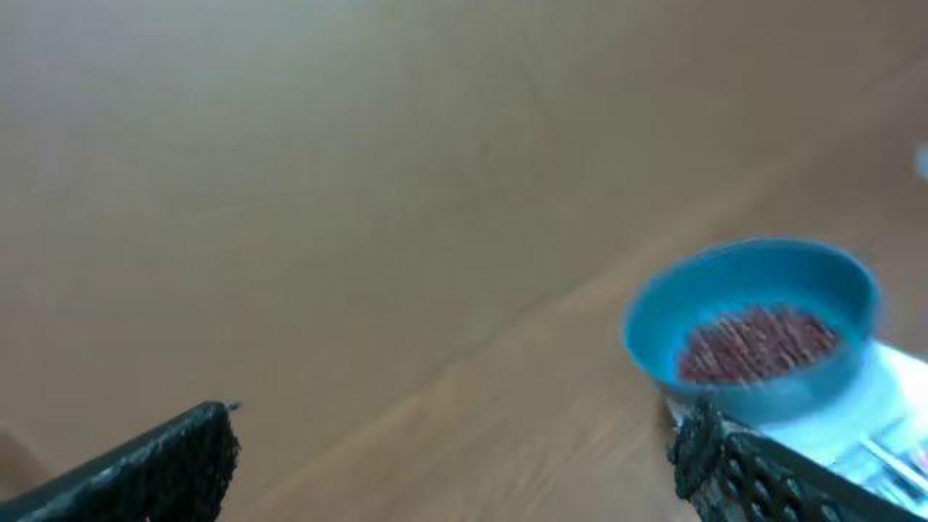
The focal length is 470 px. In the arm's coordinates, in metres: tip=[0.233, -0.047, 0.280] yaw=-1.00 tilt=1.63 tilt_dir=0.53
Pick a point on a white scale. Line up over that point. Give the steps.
White scale: at (875, 415)
Going straight down, the gripper lands: below the picture
Error right in the picture ≈ 0.172 m
Error up in the picture ≈ 0.176 m
Picture right, in the arm's axes = (cos(yaw), sin(yaw)) = (cos(-1.00), sin(-1.00)) = (0.540, -0.841)
Picture up, in the arm's axes = (-sin(yaw), cos(yaw)) = (0.841, 0.540)
Move = error right × picture right + error up × picture up = 0.172 × (0.540, -0.841) + 0.176 × (0.841, 0.540) = (0.241, -0.050) m
New position = tip + move = (0.233, -0.047) + (0.241, -0.050) = (0.474, -0.097) m
Length of the move = √(0.241² + (-0.050)²) = 0.246 m
Lined up before the move (within 0.02 m)? 0.246 ≥ 0.02, so no
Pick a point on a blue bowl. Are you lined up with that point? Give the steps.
Blue bowl: at (764, 273)
Going straight down, the gripper lands: below the picture
Error right in the picture ≈ 0.182 m
Error up in the picture ≈ 0.293 m
Picture right, in the arm's axes = (cos(yaw), sin(yaw)) = (cos(-1.00), sin(-1.00)) = (0.540, -0.841)
Picture up, in the arm's axes = (-sin(yaw), cos(yaw)) = (0.841, 0.540)
Move = error right × picture right + error up × picture up = 0.182 × (0.540, -0.841) + 0.293 × (0.841, 0.540) = (0.345, 0.005) m
New position = tip + move = (0.233, -0.047) + (0.345, 0.005) = (0.578, -0.042) m
Length of the move = √(0.345² + 0.005²) = 0.345 m
Lined up (within 0.02 m)? 0.345 ≥ 0.02, so no
